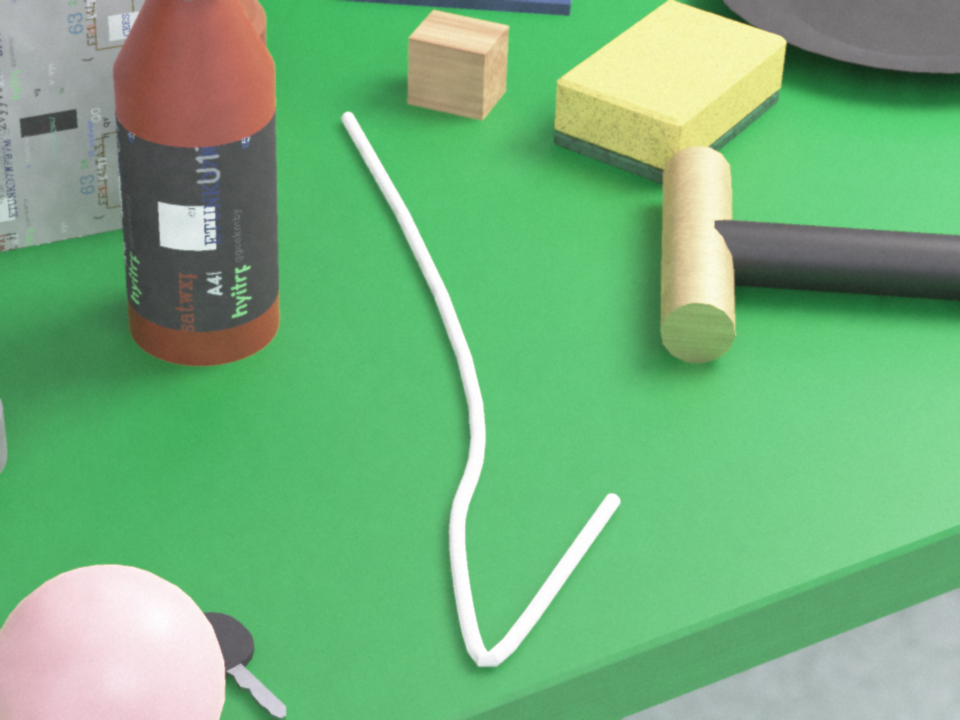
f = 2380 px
How much distance separates the camera from the block located at <457, 65>?
About 99.3 centimeters
Tell me how far into the scene pixel <127, 238> sits, measured from the camera.
About 84.0 centimeters
Pick the farther one: the sponge located at <668, 89> or pixel <137, 554>.
The sponge located at <668, 89>
Compute the depth of the hammer located at <773, 258> in camera coordinates.
About 89.0 centimeters
Compared with pixel <31, 709>, is pixel <462, 216> farther from the camera? Return a boolean.
True
Estimate the distance between the camera and pixel <805, 233>.
About 89.3 centimeters
What distance is pixel <160, 317> from the camera at?
About 84.6 centimeters
